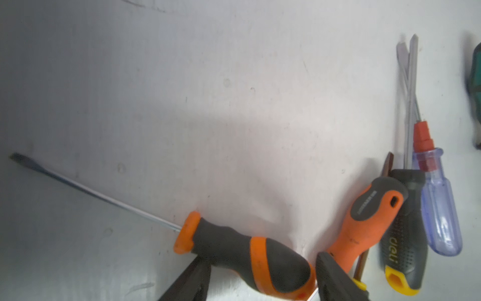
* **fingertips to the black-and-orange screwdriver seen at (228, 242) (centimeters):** 2
